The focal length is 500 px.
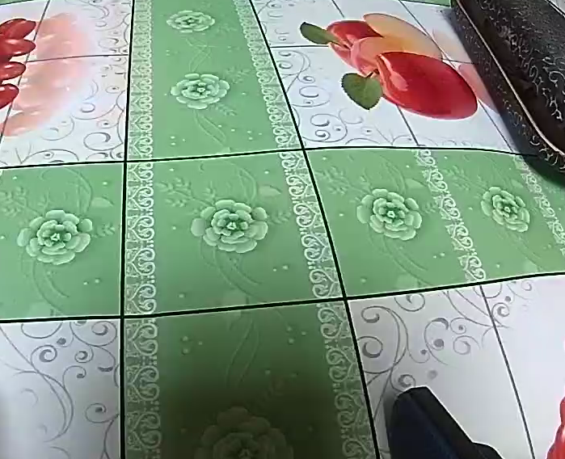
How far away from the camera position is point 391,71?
8.55 inches

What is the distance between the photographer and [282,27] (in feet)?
0.75

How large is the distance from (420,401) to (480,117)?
0.15m

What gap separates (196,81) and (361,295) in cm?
10.9

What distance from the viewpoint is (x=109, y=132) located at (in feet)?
0.55

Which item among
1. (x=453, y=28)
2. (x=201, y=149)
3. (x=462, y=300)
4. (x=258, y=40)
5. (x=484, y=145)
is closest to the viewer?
(x=462, y=300)

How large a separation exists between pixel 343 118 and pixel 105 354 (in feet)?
0.41

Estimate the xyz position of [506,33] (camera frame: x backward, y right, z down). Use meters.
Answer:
(-0.202, 0.107, -0.089)

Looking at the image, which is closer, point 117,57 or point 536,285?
point 536,285

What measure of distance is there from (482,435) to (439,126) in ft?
0.41

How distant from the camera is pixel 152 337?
121mm

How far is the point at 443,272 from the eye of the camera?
0.490ft

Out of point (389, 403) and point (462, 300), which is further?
point (462, 300)

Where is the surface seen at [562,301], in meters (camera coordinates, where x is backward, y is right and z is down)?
(-0.150, 0.097, 0.023)

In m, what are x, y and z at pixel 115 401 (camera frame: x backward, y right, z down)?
(-0.109, -0.039, 0.041)

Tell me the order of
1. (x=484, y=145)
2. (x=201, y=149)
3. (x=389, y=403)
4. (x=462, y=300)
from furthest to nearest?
(x=484, y=145)
(x=201, y=149)
(x=462, y=300)
(x=389, y=403)

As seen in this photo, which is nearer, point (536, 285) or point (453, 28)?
point (536, 285)

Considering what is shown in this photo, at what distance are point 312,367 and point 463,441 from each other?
0.154 feet

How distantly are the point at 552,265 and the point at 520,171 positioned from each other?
46 mm

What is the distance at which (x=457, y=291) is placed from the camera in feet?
0.48

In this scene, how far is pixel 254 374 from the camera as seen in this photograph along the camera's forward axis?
12.0 centimetres

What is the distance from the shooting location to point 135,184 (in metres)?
0.15

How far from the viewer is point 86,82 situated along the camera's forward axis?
0.601 ft
